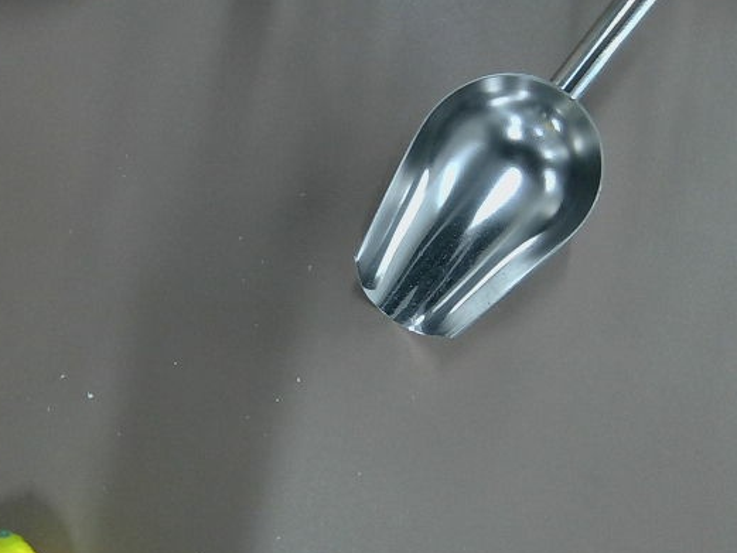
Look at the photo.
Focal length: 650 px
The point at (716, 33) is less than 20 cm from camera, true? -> No
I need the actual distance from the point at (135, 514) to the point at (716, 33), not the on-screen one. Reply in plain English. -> That's roughly 43.2 cm.
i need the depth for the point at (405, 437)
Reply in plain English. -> 36.9 cm from the camera.
